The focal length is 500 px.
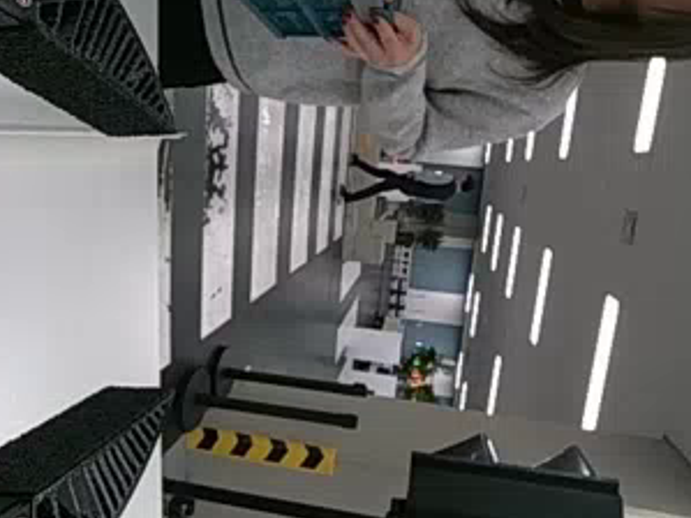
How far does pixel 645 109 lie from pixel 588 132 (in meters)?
1.558

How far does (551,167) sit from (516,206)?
237.0cm

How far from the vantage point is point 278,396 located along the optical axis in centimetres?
329.7

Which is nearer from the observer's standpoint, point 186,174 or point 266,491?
point 186,174

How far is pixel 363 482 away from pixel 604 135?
405.1cm

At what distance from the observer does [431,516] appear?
5.644 feet

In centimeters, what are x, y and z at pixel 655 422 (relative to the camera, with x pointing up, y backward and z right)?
(-104.9, -316.4, 199.0)

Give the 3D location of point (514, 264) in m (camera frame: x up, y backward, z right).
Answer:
(-0.099, -8.537, 2.887)

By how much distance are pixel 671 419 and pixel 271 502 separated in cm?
253.3

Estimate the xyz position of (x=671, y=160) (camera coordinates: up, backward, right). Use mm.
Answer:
(670, -3362, 2219)

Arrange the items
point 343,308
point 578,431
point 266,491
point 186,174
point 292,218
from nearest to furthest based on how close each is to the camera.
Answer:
1. point 186,174
2. point 266,491
3. point 578,431
4. point 292,218
5. point 343,308

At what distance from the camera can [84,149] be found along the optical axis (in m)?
0.566

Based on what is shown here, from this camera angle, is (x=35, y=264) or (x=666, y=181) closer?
(x=35, y=264)

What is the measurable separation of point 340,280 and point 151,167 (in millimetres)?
6292

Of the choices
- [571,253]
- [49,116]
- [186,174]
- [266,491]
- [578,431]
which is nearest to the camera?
[49,116]

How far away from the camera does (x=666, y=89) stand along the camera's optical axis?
3.570 m

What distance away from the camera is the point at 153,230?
72.1cm

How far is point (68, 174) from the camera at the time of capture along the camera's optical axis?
1.781 feet

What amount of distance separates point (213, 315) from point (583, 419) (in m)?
3.393

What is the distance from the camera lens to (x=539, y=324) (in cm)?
635.5

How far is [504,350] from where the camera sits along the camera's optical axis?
840.5 centimetres

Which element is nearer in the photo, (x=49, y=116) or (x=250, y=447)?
(x=49, y=116)

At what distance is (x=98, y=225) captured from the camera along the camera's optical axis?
0.602 metres
